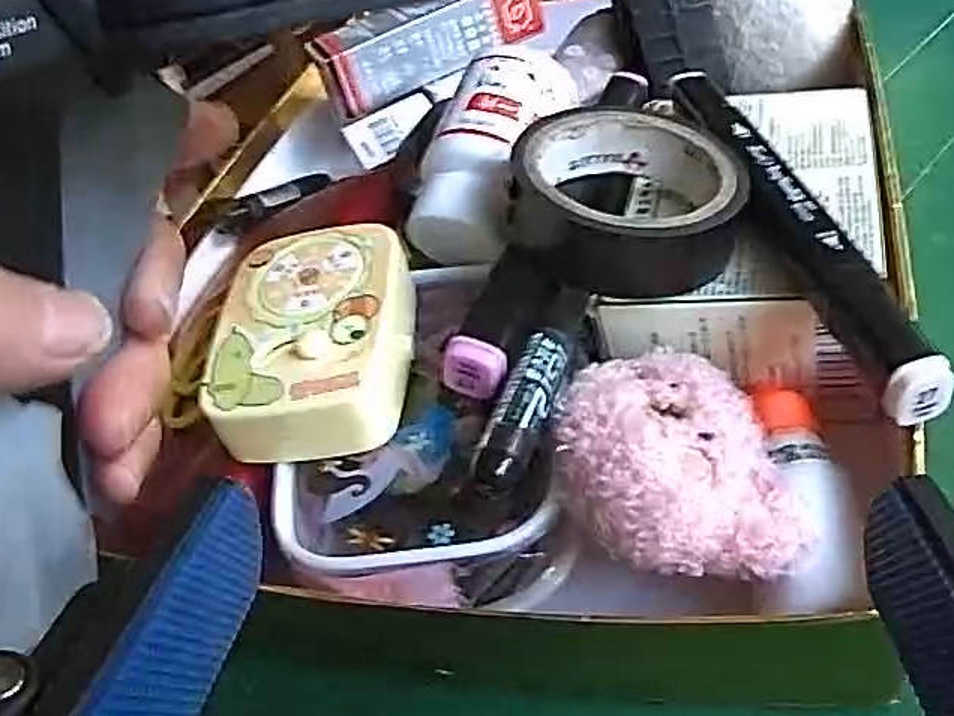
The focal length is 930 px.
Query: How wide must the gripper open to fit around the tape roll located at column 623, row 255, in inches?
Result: Roughly 2.1 inches.
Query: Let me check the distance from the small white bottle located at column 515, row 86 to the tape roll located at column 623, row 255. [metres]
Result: roughly 0.080 metres
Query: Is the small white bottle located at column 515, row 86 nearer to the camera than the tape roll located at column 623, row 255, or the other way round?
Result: That would be the tape roll.
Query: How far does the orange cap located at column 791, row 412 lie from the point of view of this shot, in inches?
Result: Roughly 7.8 inches.
